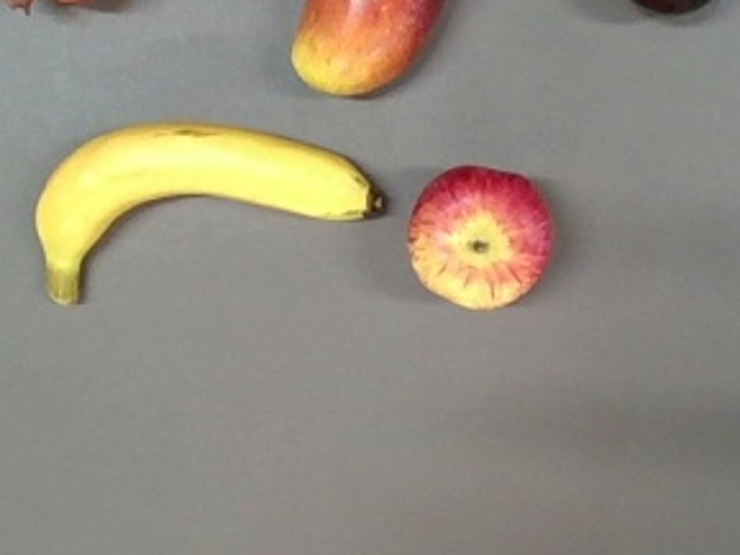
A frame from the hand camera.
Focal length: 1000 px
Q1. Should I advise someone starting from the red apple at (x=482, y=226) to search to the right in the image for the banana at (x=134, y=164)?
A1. No.

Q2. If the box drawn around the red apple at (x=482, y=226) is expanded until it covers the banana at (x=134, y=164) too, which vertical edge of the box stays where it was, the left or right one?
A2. Right.

